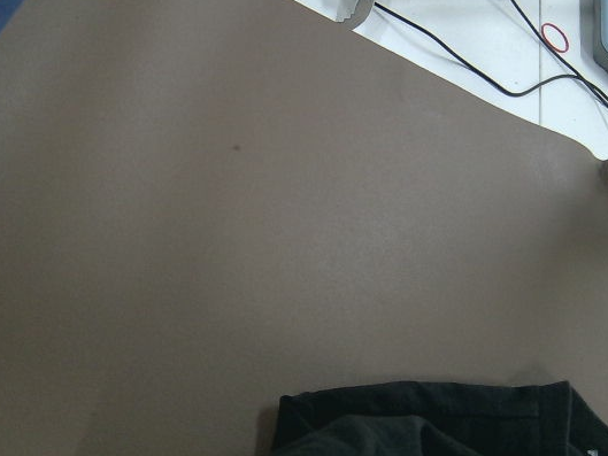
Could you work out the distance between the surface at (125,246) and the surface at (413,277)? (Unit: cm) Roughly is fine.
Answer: 14 cm.
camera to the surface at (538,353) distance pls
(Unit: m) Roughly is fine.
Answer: 0.29 m.
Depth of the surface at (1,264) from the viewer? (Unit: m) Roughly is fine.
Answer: 0.20 m.
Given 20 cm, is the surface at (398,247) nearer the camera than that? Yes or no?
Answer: No.
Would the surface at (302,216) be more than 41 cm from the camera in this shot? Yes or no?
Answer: No.
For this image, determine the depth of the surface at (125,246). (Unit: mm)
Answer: 225 mm.
